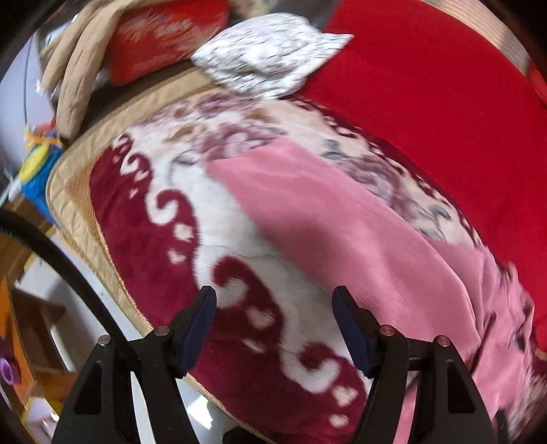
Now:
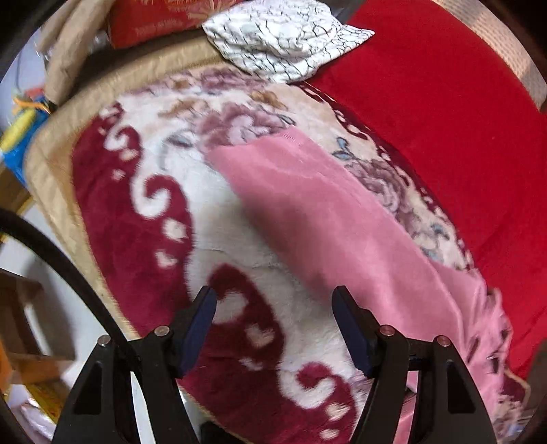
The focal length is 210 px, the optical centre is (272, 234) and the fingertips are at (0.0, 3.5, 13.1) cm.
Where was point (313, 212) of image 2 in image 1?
[303, 205]
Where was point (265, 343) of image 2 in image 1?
[267, 325]
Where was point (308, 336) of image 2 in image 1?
[308, 317]
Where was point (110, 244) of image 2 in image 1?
[128, 250]
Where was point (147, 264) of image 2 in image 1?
[161, 262]
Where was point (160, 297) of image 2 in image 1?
[172, 290]
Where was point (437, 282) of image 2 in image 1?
[441, 263]
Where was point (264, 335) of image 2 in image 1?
[265, 317]
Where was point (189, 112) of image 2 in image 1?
[190, 135]
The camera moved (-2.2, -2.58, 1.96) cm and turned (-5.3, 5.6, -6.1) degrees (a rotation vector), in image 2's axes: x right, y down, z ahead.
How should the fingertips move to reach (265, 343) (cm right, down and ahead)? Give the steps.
In image 1: (267, 325)
Lens distortion: too large to triangulate
Estimated depth ≈ 14.5 cm
Right of the camera ≈ -0.6 cm
Down from the camera ≈ 8.4 cm
Offset = (right, down, depth) − fingertips = (-0.6, 8.4, 14.5) − (0.0, 3.5, 13.1) = (-0.6, 4.9, 1.4) cm
Is that point where the fingertips would close? no
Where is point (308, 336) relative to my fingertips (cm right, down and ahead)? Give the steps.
In image 1: (308, 317)
Lens distortion: too large to triangulate
Estimated depth ≈ 15.3 cm
Right of the camera ≈ 2.9 cm
Down from the camera ≈ 8.3 cm
Offset = (right, down, depth) − fingertips = (2.9, 8.3, 15.3) − (0.0, 3.5, 13.1) = (2.9, 4.8, 2.2) cm
Is that point where the fingertips would close? no
